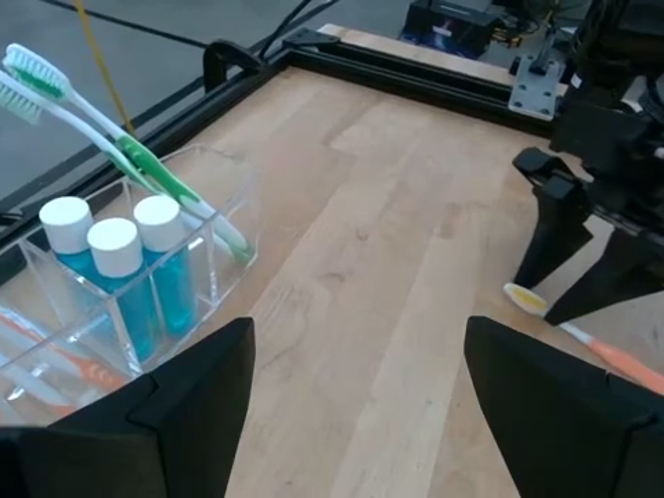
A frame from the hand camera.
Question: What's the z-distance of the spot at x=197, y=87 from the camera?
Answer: Approximately 221.5 centimeters.

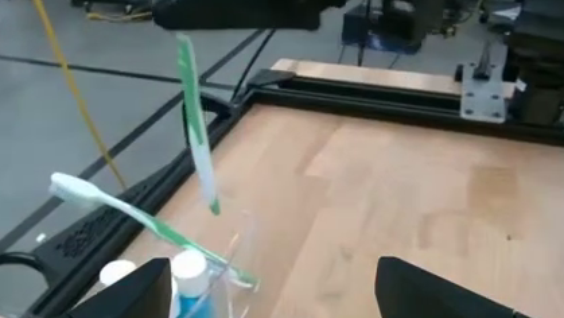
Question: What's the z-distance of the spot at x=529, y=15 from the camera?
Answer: Approximately 51.5 centimeters.

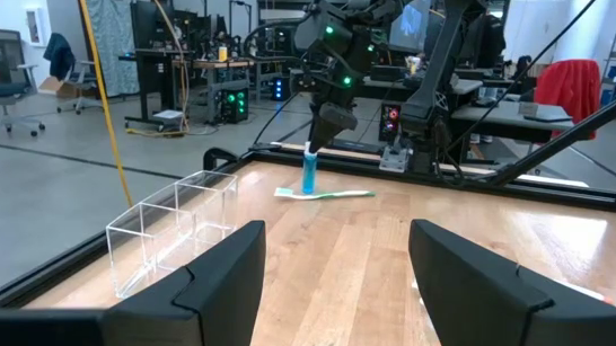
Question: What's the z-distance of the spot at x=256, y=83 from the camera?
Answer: Approximately 564.9 centimeters.

